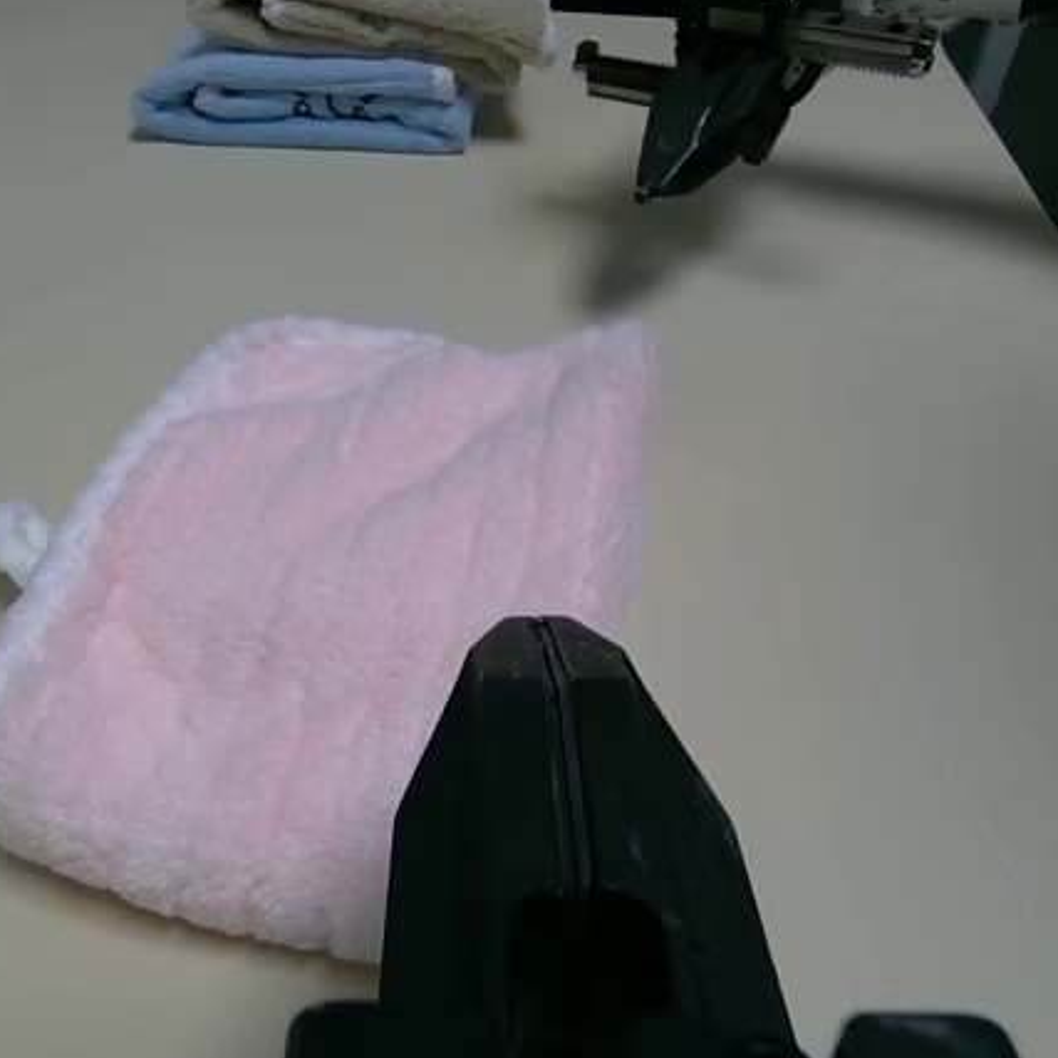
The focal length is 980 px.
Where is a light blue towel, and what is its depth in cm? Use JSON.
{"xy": [214, 95], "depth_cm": 48.0}
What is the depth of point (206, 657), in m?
0.208
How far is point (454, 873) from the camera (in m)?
0.077
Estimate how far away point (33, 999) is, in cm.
16.7
